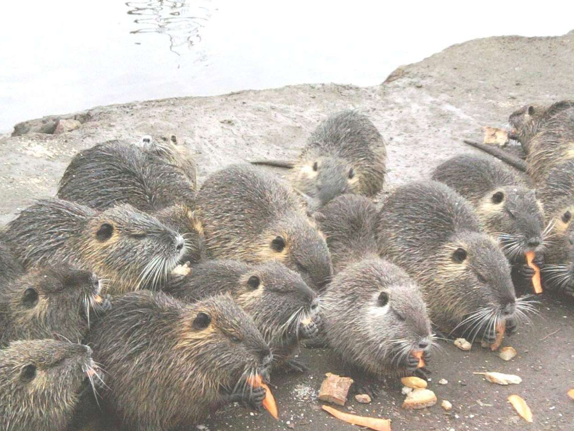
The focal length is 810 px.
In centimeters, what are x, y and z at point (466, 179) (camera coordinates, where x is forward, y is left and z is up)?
(466, -105, 21)

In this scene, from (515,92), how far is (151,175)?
3843mm

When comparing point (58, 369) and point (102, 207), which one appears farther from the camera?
point (102, 207)

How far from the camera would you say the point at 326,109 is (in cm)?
676

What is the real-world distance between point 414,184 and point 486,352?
0.97 meters

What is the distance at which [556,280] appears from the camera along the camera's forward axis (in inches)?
167

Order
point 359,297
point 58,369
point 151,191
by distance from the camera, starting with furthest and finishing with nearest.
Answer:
point 151,191 > point 359,297 > point 58,369

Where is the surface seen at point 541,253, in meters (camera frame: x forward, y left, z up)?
(4.34, -1.38, -0.21)

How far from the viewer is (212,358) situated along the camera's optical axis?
317 cm

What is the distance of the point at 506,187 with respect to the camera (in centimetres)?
448

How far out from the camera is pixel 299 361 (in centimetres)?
374

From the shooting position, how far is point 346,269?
3.86m

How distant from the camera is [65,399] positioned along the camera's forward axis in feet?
9.95

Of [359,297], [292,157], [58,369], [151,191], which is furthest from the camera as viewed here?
[292,157]

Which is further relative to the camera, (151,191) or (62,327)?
(151,191)

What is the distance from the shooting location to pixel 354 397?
3.46 m

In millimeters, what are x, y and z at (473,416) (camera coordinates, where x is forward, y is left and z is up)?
(3341, -767, -824)

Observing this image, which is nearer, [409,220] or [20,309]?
[20,309]

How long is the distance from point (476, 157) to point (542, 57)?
332cm

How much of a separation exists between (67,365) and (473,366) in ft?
5.94

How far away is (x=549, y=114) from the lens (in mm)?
5820

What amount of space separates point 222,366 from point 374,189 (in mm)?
2536

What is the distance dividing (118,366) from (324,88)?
4454mm
